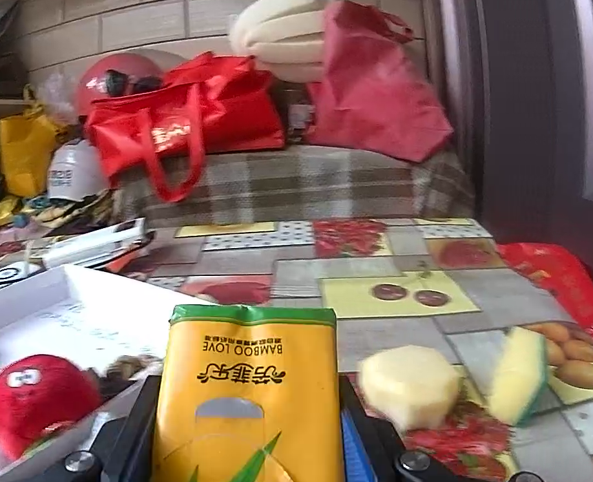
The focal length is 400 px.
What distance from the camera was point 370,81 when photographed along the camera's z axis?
71.7cm

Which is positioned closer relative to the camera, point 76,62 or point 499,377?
point 499,377

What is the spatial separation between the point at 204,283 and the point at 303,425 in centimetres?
37.7

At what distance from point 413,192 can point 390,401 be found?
0.557m

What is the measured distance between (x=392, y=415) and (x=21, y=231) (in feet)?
3.011

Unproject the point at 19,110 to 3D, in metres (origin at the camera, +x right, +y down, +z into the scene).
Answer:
(-0.785, -0.406, 0.911)

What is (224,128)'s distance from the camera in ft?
2.412

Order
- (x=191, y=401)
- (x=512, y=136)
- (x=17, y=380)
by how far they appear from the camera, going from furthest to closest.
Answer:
(x=512, y=136) > (x=17, y=380) > (x=191, y=401)

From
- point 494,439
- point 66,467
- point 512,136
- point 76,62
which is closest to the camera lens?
point 66,467

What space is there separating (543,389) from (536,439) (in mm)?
34

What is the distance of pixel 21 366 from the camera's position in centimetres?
16.5

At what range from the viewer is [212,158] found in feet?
2.495

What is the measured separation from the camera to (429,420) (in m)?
0.217

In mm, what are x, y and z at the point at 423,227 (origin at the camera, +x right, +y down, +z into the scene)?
(194, -24, 589)

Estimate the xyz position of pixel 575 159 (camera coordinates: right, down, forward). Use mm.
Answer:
(564, -175, 644)

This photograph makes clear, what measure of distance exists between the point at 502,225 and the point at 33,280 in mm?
826

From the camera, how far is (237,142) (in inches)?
30.22

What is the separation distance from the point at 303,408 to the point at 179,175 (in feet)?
2.356

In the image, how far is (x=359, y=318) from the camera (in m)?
0.366

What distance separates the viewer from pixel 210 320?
0.111m

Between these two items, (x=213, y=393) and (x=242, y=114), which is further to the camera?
(x=242, y=114)

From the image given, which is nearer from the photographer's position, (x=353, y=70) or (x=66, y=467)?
(x=66, y=467)

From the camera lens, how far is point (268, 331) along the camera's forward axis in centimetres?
11.1
